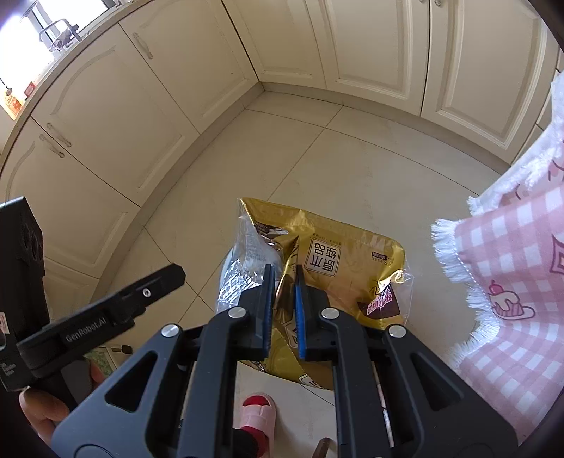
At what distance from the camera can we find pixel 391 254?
0.122 metres

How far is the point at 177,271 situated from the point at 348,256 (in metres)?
0.118

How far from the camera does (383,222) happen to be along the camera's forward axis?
593mm

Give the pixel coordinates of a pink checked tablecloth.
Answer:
(522, 282)

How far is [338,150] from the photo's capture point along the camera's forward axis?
2.464 ft

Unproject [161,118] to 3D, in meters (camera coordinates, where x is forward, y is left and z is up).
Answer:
(0.706, 0.490, 0.394)

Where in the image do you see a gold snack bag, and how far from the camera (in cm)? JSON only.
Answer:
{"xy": [338, 261], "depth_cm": 12.1}

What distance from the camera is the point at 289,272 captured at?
11.4cm

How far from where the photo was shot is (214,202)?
0.804 meters

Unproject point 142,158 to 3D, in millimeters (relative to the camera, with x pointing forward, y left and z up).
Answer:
(721, 572, 236)

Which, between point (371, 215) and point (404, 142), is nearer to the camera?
point (371, 215)

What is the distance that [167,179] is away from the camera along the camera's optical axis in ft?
2.874

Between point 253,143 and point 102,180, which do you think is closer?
point 102,180

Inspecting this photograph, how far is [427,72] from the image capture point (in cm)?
45.0

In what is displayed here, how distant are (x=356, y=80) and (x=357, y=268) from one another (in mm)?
810

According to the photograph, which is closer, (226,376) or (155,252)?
(226,376)

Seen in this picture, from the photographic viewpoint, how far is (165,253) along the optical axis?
2.527 ft

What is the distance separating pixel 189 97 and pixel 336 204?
73.6cm

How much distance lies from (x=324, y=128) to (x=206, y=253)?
0.660m
